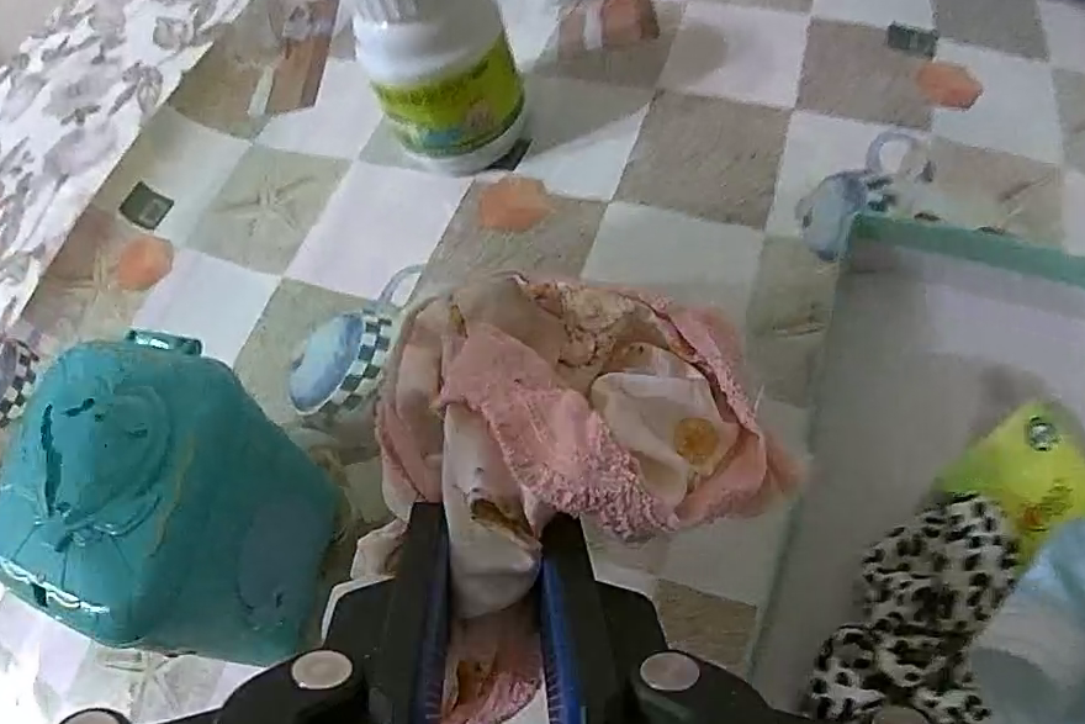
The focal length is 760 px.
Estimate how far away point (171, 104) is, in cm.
36.3
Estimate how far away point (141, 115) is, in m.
0.42
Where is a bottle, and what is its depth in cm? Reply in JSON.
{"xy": [433, 48], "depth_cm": 25.9}
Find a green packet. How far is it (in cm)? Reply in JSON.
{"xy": [1023, 456], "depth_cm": 17.3}
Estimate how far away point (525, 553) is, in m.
0.10
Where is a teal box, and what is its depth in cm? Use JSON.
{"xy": [155, 506], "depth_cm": 16.9}
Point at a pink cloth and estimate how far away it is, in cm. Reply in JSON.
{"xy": [570, 406], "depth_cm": 10.6}
